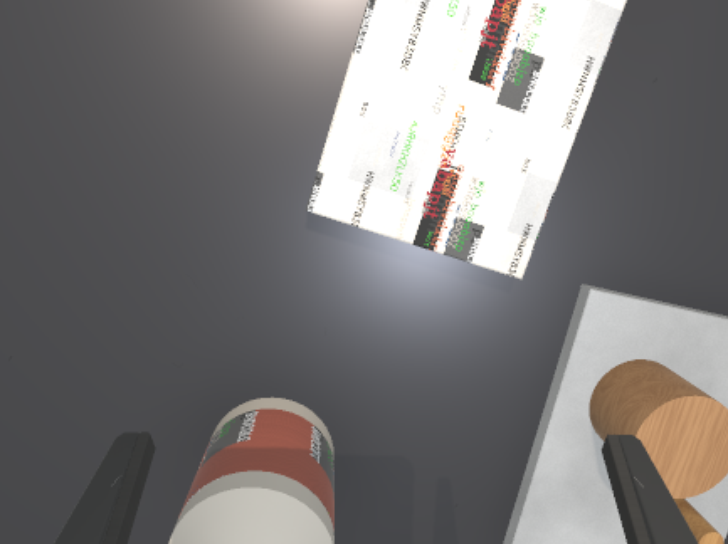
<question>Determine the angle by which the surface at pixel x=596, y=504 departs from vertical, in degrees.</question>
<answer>Approx. 90 degrees.</answer>
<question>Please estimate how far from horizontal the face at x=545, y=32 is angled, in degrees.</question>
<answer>Approx. 0 degrees.</answer>
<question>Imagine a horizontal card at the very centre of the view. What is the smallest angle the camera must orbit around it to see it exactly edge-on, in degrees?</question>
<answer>Approx. 79 degrees.</answer>
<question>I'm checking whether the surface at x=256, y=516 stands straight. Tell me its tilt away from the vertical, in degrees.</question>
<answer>Approx. 35 degrees.</answer>
